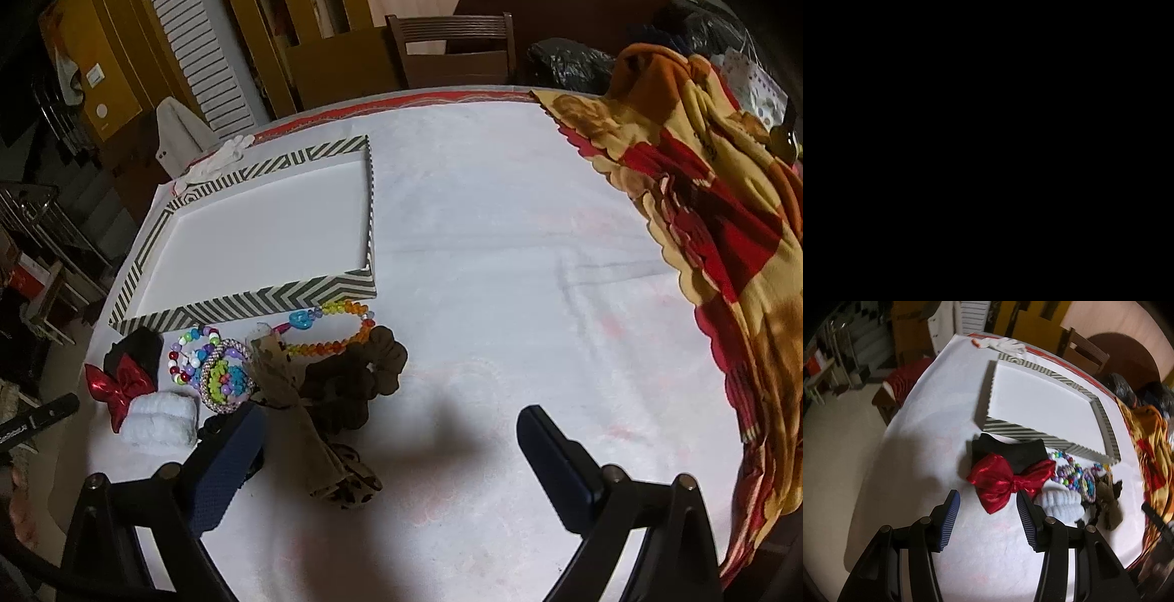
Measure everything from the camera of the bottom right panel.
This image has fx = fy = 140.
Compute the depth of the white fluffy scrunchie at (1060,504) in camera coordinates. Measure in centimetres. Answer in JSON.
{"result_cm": 15.7}
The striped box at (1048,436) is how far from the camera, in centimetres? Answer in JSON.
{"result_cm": 20.1}
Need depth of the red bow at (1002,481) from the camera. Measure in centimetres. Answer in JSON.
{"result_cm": 15.8}
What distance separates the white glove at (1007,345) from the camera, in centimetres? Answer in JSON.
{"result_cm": 37.6}
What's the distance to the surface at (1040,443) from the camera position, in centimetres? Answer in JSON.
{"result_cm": 18.8}
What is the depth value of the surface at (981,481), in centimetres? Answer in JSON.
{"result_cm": 15.5}
